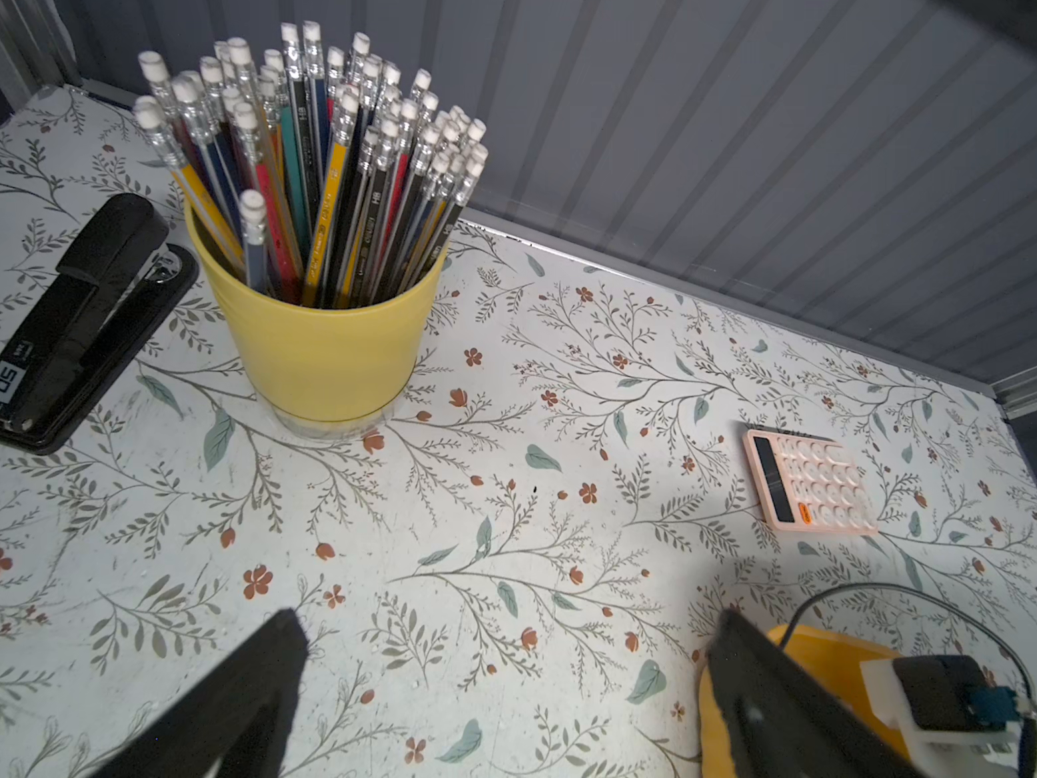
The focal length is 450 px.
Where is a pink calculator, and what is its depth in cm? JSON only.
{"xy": [807, 486], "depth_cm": 40.8}
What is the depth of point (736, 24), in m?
0.331
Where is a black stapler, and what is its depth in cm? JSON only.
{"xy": [68, 324], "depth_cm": 25.4}
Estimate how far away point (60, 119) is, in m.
0.360
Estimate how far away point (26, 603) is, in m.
0.231
